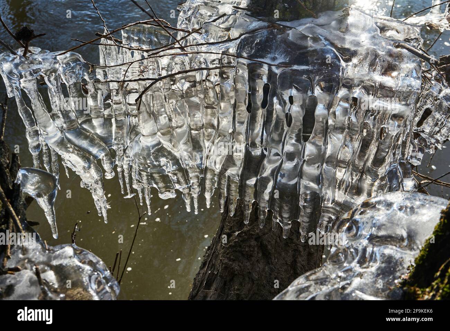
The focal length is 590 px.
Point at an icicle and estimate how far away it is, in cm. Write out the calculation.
Pixel: (41, 191)
Edges: (27, 167), (57, 236)
Size in pixels = sqrt((57 - 27)**2 + (236 - 167)**2) = 75 px
Physical size ~ 12.5 cm
Distance from the camera = focal length * physical size / size in pixels = 590 * 12.5 / 75 = 98.3 cm
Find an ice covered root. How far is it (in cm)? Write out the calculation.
Pixel: (370, 248)
Edges: (276, 298), (442, 198)
Size in pixels = sqrt((442 - 276)**2 + (298 - 198)**2) = 194 px
Physical size ~ 28.5 cm
Distance from the camera = focal length * physical size / size in pixels = 590 * 28.5 / 194 = 86.7 cm
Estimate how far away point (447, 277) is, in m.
0.753
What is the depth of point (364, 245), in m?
0.874
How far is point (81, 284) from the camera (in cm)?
85.4
